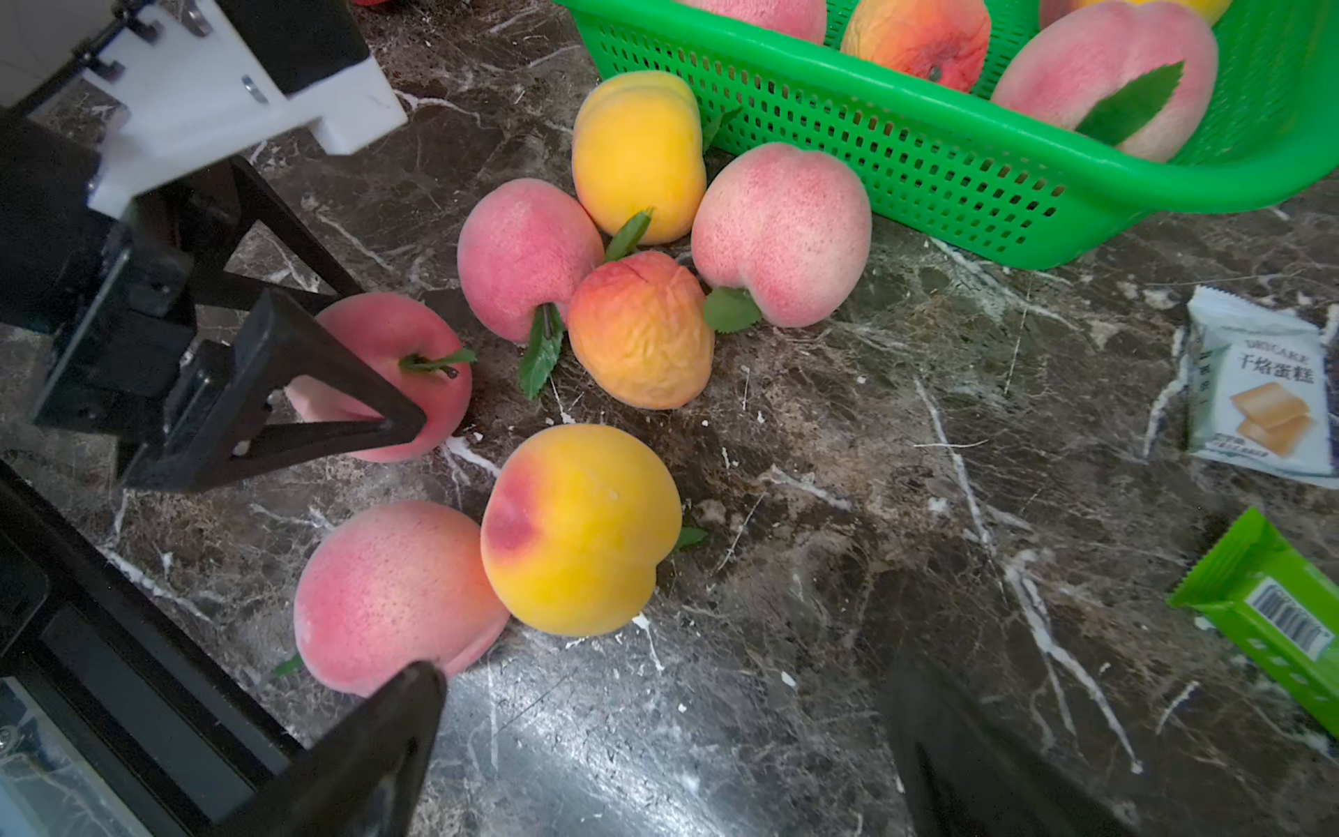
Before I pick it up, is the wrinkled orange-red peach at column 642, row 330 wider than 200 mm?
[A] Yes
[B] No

B

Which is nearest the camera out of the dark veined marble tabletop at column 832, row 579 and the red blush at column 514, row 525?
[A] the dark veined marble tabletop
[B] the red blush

B

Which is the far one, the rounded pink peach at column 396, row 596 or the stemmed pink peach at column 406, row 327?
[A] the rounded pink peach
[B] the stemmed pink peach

B

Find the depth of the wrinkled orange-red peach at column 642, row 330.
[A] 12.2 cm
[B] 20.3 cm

B

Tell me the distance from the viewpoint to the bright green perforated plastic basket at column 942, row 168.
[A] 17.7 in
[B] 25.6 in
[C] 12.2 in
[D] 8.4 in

D

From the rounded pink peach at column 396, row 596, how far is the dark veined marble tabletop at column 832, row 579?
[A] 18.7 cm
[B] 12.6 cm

A

